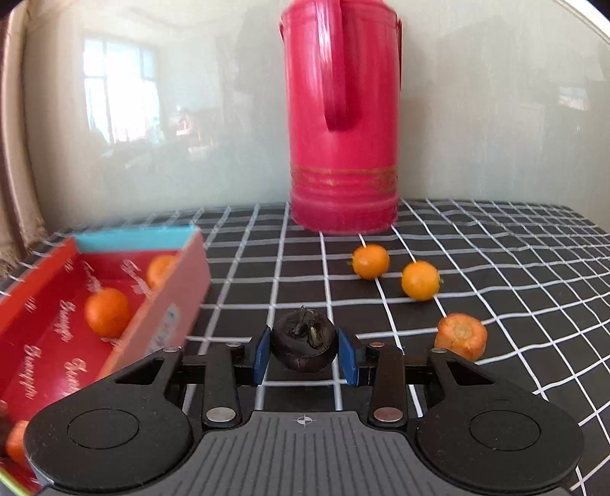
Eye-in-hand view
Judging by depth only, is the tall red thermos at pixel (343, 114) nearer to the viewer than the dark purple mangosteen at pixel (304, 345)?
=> no
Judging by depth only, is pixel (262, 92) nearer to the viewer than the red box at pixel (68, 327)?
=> no
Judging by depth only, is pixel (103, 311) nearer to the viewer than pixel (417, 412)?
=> no
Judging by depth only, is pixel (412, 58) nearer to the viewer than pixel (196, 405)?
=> no
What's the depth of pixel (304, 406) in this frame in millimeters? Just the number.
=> 148
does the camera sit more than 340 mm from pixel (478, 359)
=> no
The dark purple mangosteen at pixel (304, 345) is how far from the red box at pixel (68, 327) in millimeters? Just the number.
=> 231
